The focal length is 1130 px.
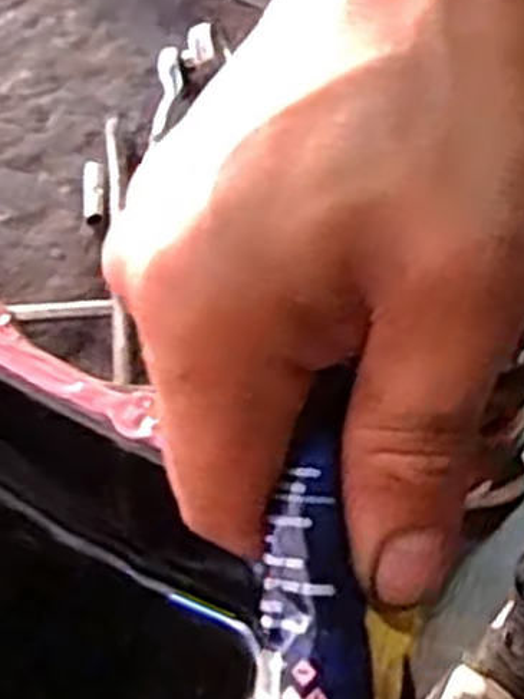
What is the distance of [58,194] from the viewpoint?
1245 millimetres

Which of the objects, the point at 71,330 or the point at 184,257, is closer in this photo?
the point at 184,257

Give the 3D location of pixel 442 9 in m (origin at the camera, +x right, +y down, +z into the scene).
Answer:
(0.029, -0.055, 0.180)

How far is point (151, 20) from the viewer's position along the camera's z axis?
4.678 ft

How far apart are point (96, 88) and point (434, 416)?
1234 mm

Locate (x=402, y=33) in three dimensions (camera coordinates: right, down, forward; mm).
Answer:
(23, -51, 179)

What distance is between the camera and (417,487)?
0.190 meters

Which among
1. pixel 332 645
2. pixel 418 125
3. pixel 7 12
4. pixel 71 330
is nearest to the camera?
pixel 418 125

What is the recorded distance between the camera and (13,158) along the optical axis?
1.287 m

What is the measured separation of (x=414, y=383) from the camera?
0.181m

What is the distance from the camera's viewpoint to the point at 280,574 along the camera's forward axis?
199 millimetres

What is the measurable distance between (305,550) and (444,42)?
8.9 centimetres

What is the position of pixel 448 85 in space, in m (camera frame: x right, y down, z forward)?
(0.029, -0.042, 0.176)

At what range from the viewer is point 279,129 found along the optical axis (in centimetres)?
17.7

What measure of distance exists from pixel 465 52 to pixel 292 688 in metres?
0.110

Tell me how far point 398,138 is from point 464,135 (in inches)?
0.42

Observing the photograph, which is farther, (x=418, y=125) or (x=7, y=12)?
(x=7, y=12)

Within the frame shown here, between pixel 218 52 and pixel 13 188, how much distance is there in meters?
0.286

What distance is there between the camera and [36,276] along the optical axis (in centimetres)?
114.6

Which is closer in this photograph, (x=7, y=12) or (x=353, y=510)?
(x=353, y=510)

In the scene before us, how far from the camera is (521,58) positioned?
0.180m

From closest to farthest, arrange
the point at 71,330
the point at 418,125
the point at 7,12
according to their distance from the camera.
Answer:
the point at 418,125, the point at 71,330, the point at 7,12
